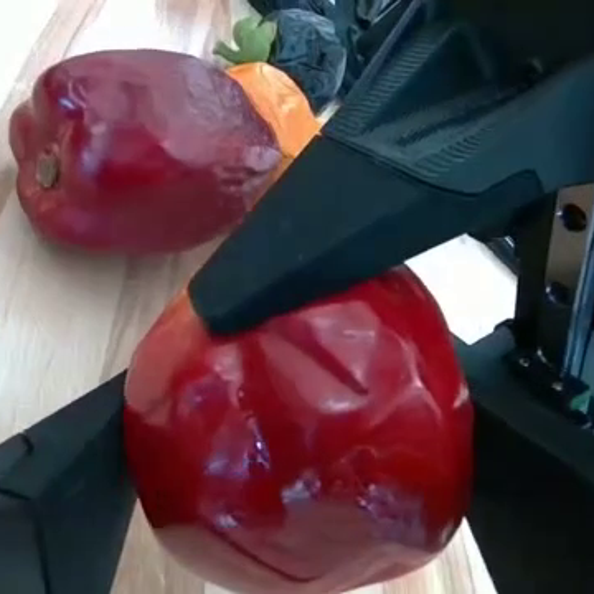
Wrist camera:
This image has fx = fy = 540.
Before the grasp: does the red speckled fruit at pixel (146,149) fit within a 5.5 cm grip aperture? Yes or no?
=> No.
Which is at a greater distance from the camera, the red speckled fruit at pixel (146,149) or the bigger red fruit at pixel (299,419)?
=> The red speckled fruit.
